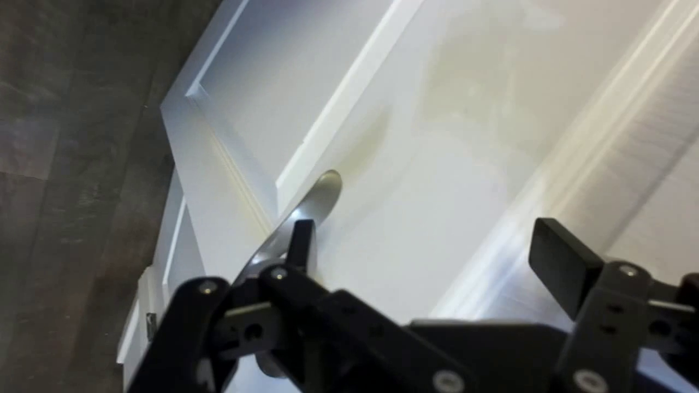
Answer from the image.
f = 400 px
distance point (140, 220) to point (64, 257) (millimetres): 207
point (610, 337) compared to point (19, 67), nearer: point (610, 337)
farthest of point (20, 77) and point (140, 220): point (140, 220)
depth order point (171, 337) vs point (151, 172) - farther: point (151, 172)
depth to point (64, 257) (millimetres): 1078
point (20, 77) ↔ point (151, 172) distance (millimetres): 340
